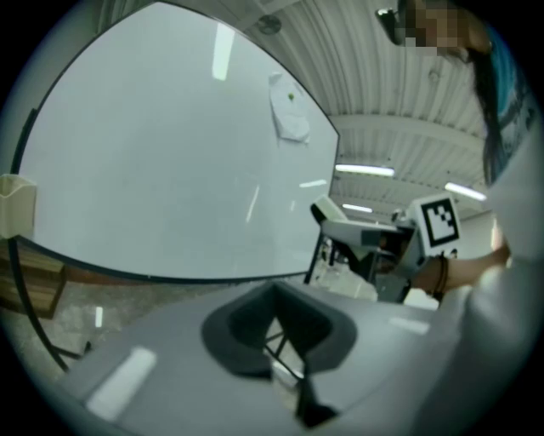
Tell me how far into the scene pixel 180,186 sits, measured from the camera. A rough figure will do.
roughly 26 centimeters
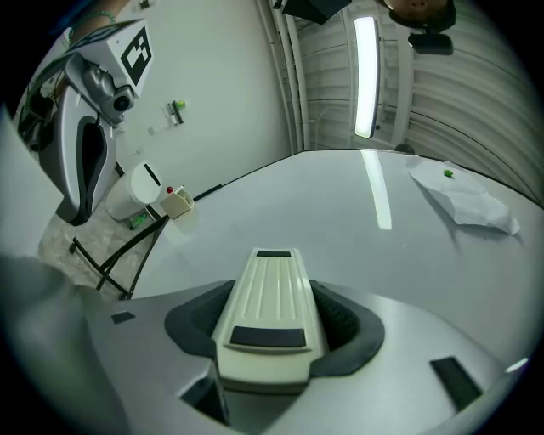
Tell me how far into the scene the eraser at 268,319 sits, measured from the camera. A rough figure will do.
roughly 6 centimeters
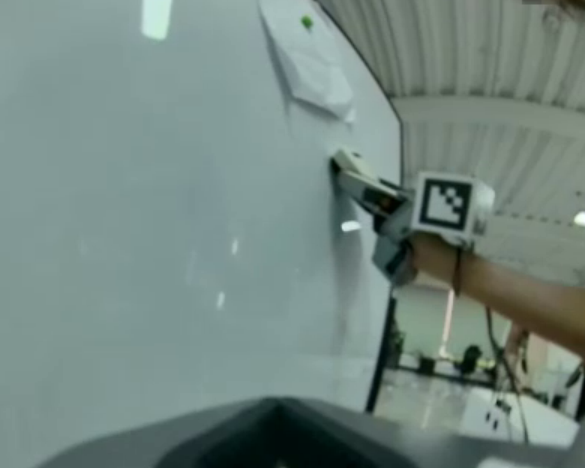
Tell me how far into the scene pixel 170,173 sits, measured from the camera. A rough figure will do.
roughly 18 centimeters
